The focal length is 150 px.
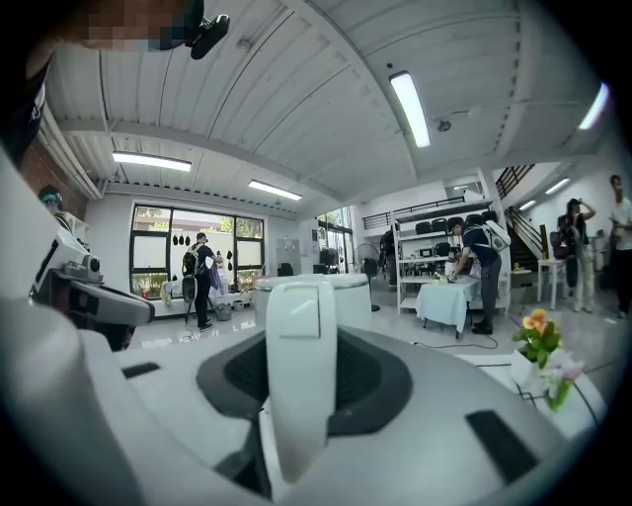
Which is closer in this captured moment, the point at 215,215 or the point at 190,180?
the point at 190,180

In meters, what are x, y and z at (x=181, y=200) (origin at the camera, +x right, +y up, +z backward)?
(-2.938, 1.217, -2.737)

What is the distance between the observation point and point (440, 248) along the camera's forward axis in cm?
205.6

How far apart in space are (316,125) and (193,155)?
1.975 metres

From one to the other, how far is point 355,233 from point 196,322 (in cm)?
585.2

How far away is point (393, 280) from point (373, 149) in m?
2.895

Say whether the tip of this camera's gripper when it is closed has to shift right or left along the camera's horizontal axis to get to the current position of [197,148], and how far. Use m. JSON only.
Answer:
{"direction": "left", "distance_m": 1.501}

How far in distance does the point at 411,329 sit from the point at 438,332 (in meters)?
0.386

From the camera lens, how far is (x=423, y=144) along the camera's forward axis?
55.25 inches

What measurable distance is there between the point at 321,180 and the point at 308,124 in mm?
1485

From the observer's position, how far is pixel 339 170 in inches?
105.38

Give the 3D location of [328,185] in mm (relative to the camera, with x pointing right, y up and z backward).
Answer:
(457, 1550, -3249)

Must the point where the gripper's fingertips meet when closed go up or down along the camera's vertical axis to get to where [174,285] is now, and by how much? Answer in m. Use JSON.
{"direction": "down", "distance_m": 0.588}

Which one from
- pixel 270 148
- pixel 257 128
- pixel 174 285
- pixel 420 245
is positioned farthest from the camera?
pixel 420 245

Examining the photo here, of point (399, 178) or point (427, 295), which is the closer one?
point (427, 295)

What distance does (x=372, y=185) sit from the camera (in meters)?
3.234

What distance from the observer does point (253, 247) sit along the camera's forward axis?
14.268 feet

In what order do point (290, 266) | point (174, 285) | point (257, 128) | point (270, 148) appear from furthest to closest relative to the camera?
1. point (290, 266)
2. point (174, 285)
3. point (270, 148)
4. point (257, 128)

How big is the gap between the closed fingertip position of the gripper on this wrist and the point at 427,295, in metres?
2.279

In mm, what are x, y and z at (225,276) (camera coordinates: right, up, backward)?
(-2225, -634, -3709)

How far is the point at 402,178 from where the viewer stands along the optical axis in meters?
2.730

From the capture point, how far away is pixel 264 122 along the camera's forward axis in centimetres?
149.8

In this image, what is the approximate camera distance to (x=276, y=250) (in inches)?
161.47

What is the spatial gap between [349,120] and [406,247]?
2741 millimetres

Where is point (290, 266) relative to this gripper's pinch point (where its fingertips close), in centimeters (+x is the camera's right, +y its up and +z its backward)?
(-49.2, -33.4, -408.6)

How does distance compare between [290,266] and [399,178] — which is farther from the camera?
[290,266]

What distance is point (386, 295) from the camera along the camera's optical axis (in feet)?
11.735
